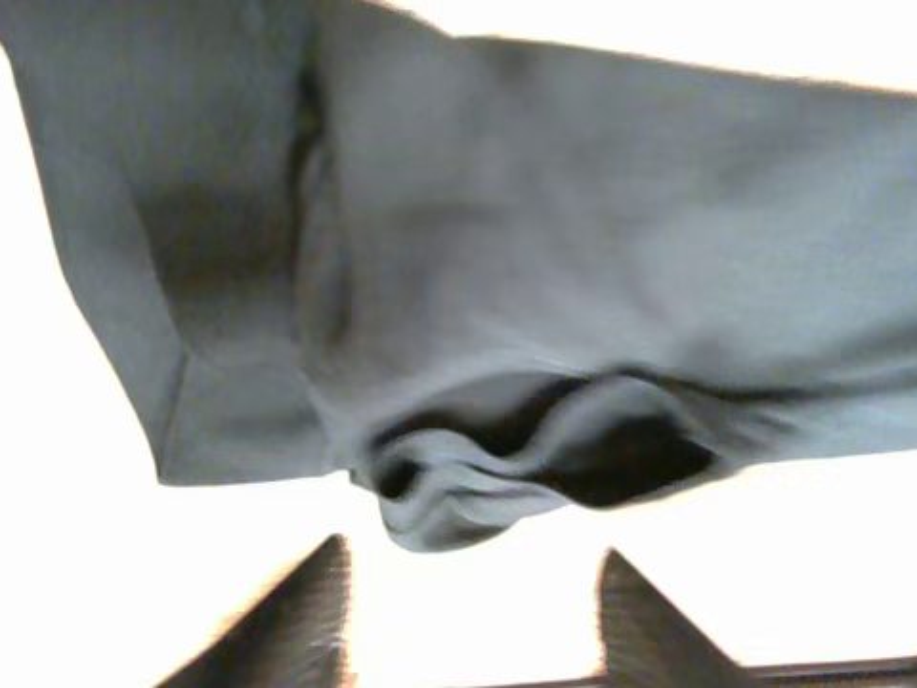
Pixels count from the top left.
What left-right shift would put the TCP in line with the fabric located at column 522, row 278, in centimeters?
Maybe 1.5 centimeters right.
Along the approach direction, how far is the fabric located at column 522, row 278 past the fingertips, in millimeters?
Looks like 119 millimeters.
